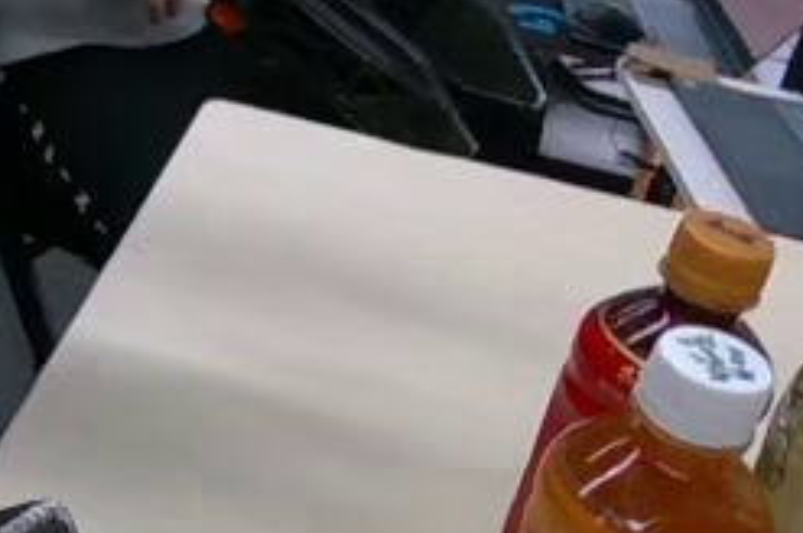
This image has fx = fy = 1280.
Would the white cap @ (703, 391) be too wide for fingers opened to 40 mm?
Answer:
no
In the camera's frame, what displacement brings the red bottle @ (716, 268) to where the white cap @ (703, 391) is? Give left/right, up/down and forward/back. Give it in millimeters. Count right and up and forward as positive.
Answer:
-15, -34, -49
